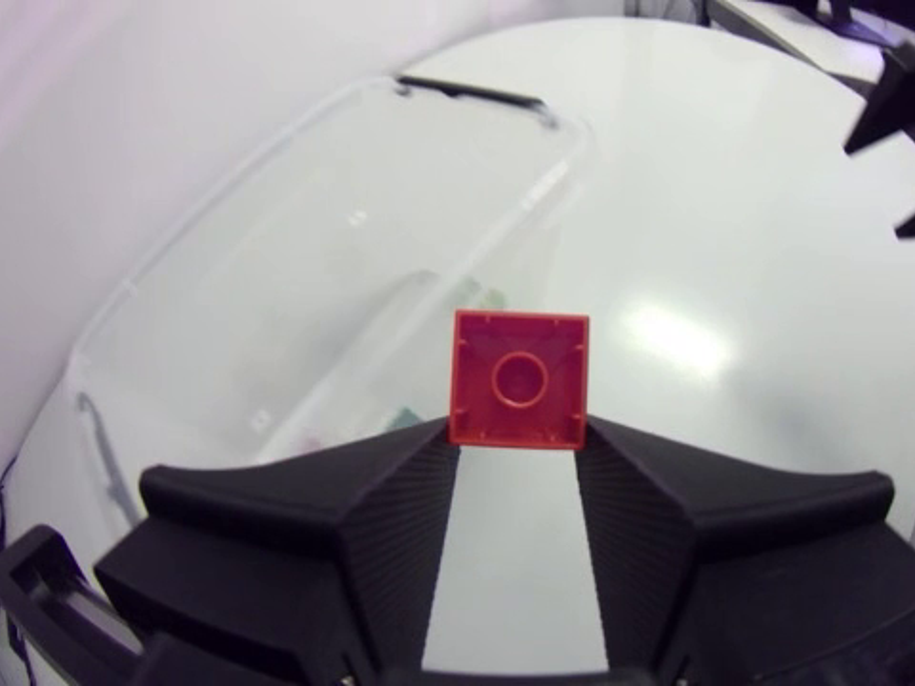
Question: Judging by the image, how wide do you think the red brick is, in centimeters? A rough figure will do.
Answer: 3 centimeters

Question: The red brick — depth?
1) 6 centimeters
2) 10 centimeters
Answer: 2

